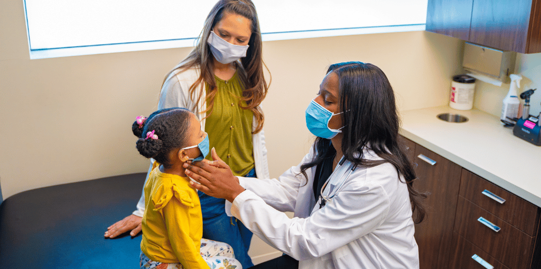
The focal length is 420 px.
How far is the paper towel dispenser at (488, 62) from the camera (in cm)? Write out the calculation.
Opposite edges: (463, 57), (514, 68)
Actual size ~ 31.9 cm
Apparent size = sqrt((514 - 463)**2 + (68 - 57)**2) = 52 px
Distance = focal length * actual size / apparent size = 420 * 31.9 / 52 = 257.7 cm
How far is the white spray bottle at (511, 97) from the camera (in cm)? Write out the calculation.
Opposite edges: (515, 74), (508, 125)
Actual size ~ 29.8 cm
Apparent size = sqrt((515 - 508)**2 + (125 - 74)**2) = 51 px
Distance = focal length * actual size / apparent size = 420 * 29.8 / 51 = 245.4 cm
